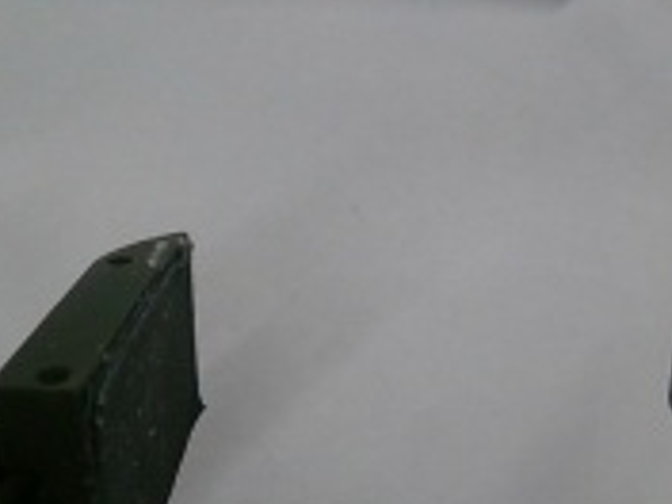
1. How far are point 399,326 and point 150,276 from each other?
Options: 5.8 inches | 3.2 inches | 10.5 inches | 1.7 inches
3.2 inches
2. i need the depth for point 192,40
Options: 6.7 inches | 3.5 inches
6.7 inches
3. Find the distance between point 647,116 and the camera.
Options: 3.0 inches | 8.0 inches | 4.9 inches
8.0 inches
